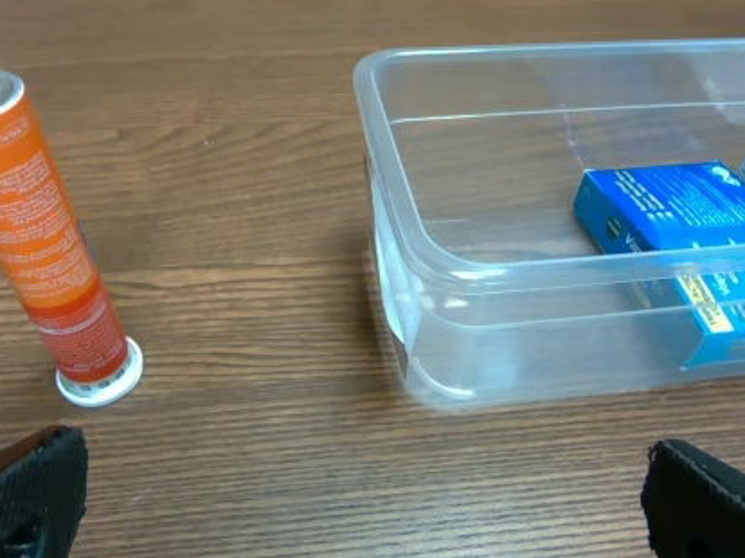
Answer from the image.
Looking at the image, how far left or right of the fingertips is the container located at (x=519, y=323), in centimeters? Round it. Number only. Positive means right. 5
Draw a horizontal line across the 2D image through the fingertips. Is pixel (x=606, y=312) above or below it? above
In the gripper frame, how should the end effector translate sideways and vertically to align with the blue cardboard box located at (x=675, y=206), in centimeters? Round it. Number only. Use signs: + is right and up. 15, -3
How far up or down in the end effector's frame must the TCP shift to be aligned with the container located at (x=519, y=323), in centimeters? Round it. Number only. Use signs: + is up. -4
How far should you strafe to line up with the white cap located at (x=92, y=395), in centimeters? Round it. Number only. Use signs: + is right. -11
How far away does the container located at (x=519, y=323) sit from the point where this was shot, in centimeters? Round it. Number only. 20
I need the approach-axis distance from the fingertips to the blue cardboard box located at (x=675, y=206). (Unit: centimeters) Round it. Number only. 20
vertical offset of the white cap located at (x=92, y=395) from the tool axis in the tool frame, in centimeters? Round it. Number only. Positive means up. -8
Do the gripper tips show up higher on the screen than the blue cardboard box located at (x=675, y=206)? no
